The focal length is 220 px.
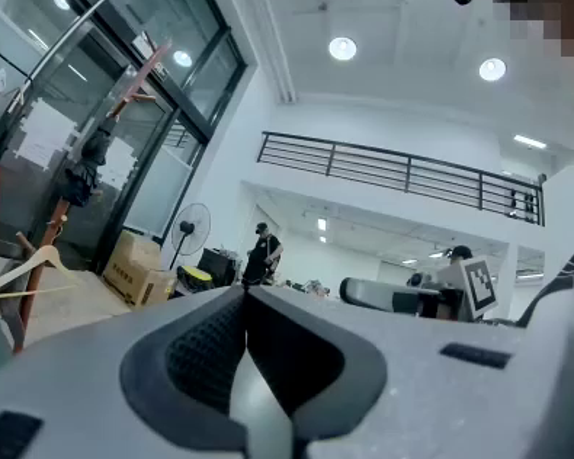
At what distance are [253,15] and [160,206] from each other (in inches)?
138.93

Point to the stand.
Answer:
(41, 263)

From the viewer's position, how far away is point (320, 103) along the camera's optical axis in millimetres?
4545

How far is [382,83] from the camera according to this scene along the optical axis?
394.7cm

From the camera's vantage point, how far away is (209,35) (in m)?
2.482

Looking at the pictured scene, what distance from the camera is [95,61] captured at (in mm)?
1177

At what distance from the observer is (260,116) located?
4.159 meters

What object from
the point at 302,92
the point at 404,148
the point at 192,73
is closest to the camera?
the point at 192,73

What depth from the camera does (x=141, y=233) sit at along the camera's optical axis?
2643 mm

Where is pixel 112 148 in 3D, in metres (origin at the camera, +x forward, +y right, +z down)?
(1.763, -1.855, -0.807)

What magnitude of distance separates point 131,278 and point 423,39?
5.452 meters

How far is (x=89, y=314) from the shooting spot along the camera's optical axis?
4.353ft

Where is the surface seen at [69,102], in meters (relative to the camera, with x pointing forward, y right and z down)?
(1.140, -1.946, -1.077)

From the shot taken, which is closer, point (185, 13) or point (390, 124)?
point (185, 13)

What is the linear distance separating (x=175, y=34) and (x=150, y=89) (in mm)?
990

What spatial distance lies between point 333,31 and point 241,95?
7.036ft

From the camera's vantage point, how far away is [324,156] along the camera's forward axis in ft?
13.862

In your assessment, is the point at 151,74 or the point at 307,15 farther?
the point at 307,15
